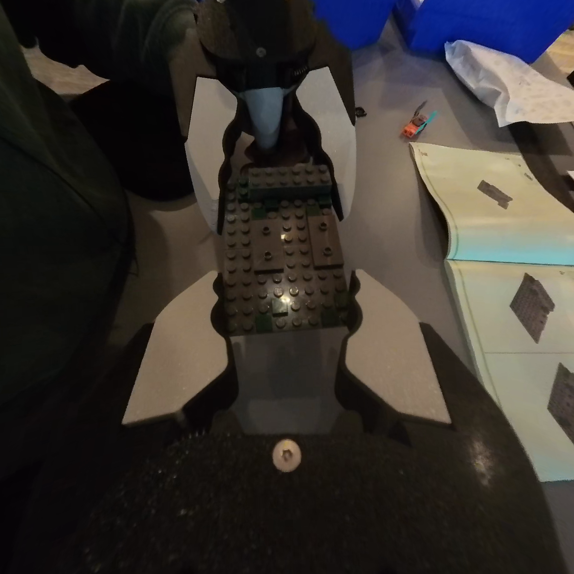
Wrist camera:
(1) Measure the straight-line distance from the spot at (x=402, y=326) to the spot at (x=394, y=59). Measure in centimetres. Reply in plain English.
Solution: The Euclidean distance from the spot at (x=402, y=326) to the spot at (x=394, y=59) measures 55.4 cm.
(2) How far from the camera would you say the spot at (x=572, y=325) is in centimetres? Reply in plain English.
Solution: The z-distance from the camera to the spot at (x=572, y=325) is 25.0 cm.
(3) nearer the camera? the spot at (x=192, y=243) or the spot at (x=405, y=415)
Reply in plain English.
Solution: Between the spot at (x=192, y=243) and the spot at (x=405, y=415), the one closer to the camera is the spot at (x=405, y=415).
(4) Is it the case that the spot at (x=402, y=326) lies farther from the camera than the spot at (x=510, y=265)?
Solution: No.
(5) How far from the camera would you say the spot at (x=394, y=59) is in centimetres? Reply in plain English.
Solution: As far as I can tell, the spot at (x=394, y=59) is 42.4 cm from the camera.
(6) how far between the spot at (x=192, y=243) and the spot at (x=348, y=360)
Measure in centimetres. Reply in plain English.
Solution: The spot at (x=192, y=243) and the spot at (x=348, y=360) are 20.9 cm apart.
(7) In this picture, how far from the camera is the spot at (x=348, y=360) in centimetres? Reply in plain English.
Solution: The spot at (x=348, y=360) sits 7.5 cm from the camera.
